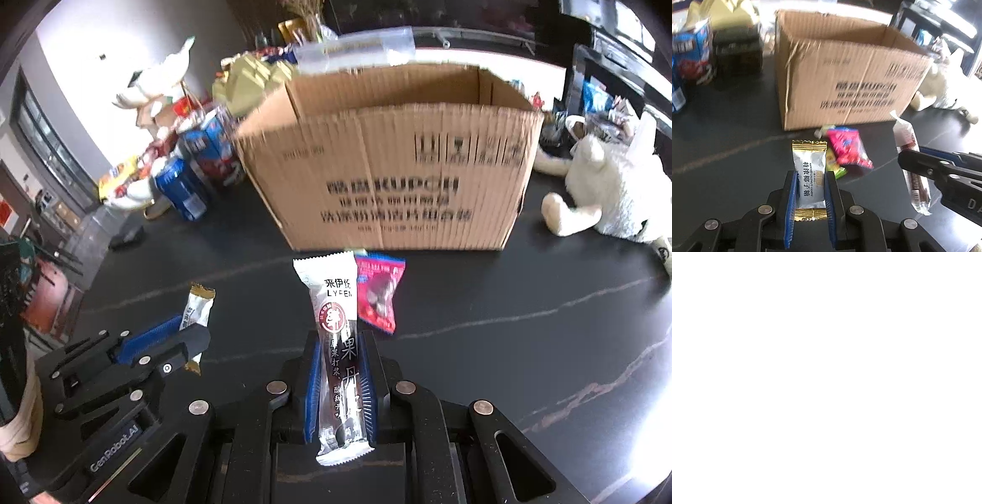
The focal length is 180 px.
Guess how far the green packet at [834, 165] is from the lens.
approximately 248 mm

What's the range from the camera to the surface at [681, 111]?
approximately 256 mm

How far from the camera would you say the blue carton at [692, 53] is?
approximately 243 mm

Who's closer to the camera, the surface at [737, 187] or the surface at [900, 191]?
the surface at [737, 187]

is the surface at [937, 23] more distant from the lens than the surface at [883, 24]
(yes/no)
yes

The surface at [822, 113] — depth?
approximately 269 mm

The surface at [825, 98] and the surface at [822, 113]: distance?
approximately 31 mm

